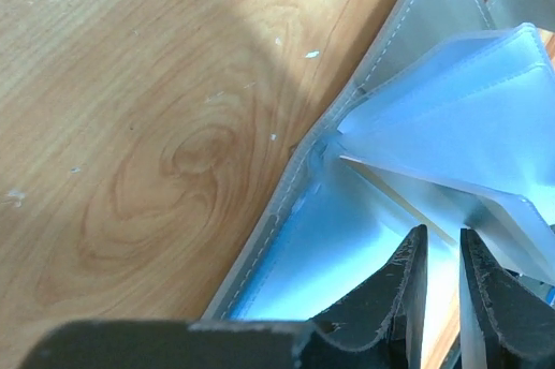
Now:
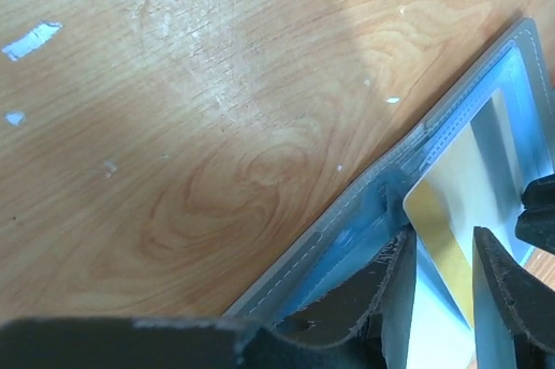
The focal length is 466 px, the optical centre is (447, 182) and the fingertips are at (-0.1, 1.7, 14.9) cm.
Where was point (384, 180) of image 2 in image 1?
[326, 144]
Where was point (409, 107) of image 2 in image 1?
[333, 57]
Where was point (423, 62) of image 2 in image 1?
[336, 6]
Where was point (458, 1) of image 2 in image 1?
out of view
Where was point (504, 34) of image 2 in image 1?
out of view
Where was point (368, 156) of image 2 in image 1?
[301, 116]
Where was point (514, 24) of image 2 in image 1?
out of view
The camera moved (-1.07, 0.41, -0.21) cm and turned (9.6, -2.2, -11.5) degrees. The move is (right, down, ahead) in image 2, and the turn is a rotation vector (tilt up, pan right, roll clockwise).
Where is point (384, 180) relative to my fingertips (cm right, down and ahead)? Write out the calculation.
Same point in image 1: (326, 144)
Lens distortion: small
With the camera's turn undone = (326, 144) rotated by (-9.6, 2.2, 11.5) degrees = (347, 200)
Shift in x = 347 − 384 = -37 px
Pixels from centre = 347 − 447 = -100 px
Depth = (focal length × move right − pixels from centre × move ahead) ÷ shift = (466 × (-1.07) − (-100) × (-0.21)) ÷ (-37) = (-498.62 − 21) ÷ (-37) = -519.62 ÷ (-37) = 14.0 cm
Right of the camera = (x − centre x) × depth ÷ focal length = (384 − 447) × 14.0 ÷ 466 = -1.9 cm
Down from the camera = (y − centre y) × depth ÷ focal length = (180 − 182) × 14.0 ÷ 466 = -0.1 cm
Offset = (right, down, depth) − fingertips = (-1.9, -0.1, 14.0) − (-0.1, 1.7, 14.9) = (-1.8, -1.8, -0.9) cm
Is that point where the fingertips would close? maybe
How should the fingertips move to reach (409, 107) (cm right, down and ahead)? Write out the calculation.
Same point in image 1: (333, 57)
Lens distortion: small
With the camera's turn undone = (333, 57) rotated by (-9.6, 2.2, 11.5) degrees = (374, 121)
Shift in x = 374 − 409 = -35 px
Pixels from centre = 374 − 447 = -73 px
Depth = (focal length × move right − pixels from centre × move ahead) ÷ shift = (466 × (-1.07) − (-73) × (-0.21)) ÷ (-35) = (-498.62 − 15.33) ÷ (-35) = -513.95 ÷ (-35) = 14.7 cm
Right of the camera = (x − centre x) × depth ÷ focal length = (409 − 447) × 14.7 ÷ 466 = -1.2 cm
Down from the camera = (y − centre y) × depth ÷ focal length = (107 − 182) × 14.7 ÷ 466 = -2.4 cm
Offset = (right, down, depth) − fingertips = (-1.2, -2.4, 14.7) − (-0.1, 1.7, 14.9) = (-1.1, -4.1, -0.2) cm
Is that point where the fingertips would close? no
